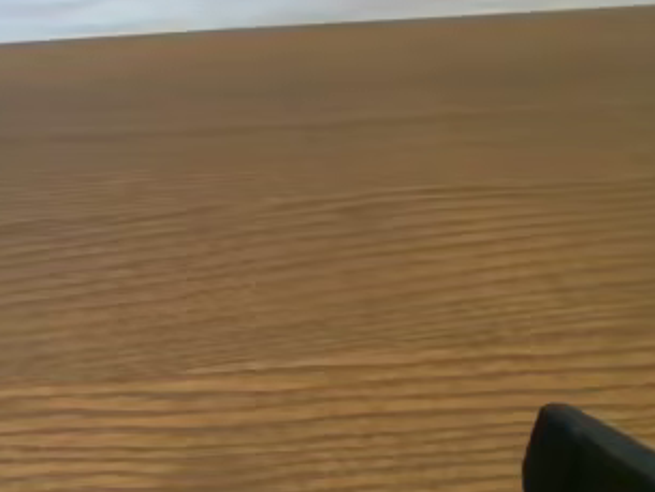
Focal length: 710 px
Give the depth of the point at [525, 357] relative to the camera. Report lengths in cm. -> 35.4
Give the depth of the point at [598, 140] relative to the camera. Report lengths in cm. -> 52.5
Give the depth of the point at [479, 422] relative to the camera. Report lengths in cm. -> 32.1
